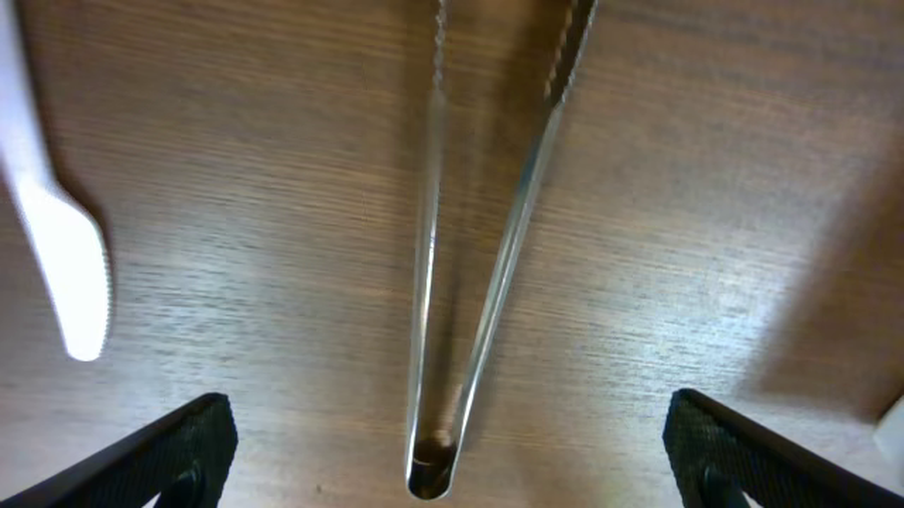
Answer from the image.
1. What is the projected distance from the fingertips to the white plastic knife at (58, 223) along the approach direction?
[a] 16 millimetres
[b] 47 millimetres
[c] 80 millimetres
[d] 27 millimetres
c
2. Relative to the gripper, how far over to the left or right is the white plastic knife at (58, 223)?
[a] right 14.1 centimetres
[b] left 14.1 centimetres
b
